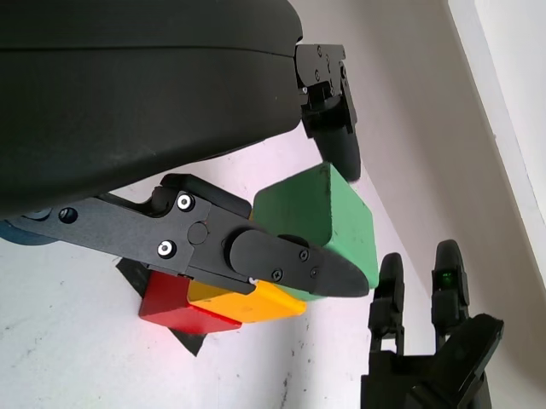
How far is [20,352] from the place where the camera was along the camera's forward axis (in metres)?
0.126

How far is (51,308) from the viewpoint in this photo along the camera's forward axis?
0.139 metres

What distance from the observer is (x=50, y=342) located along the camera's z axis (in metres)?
0.134

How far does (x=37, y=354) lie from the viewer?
13.0cm

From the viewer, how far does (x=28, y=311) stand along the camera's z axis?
132 millimetres

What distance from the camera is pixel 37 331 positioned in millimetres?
132

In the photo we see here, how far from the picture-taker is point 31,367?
0.417ft

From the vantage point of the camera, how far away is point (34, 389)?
125 millimetres
